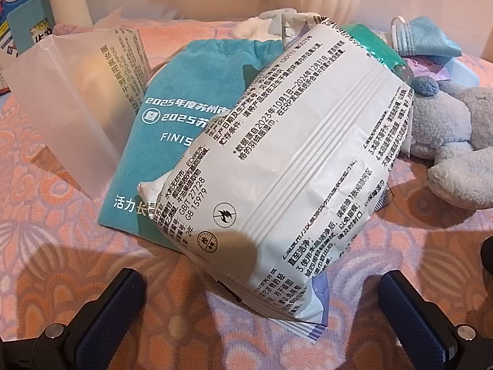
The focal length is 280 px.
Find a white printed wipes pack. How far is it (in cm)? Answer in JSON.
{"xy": [288, 165], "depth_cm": 7.1}
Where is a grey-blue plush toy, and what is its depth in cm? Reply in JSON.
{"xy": [475, 142], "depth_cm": 12.4}
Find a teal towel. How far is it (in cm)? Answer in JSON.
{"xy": [181, 120], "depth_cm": 12.9}
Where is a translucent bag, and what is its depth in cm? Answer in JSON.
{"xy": [76, 106], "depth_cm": 10.1}
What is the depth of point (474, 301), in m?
0.098
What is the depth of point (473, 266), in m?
0.108
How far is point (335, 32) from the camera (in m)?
0.088
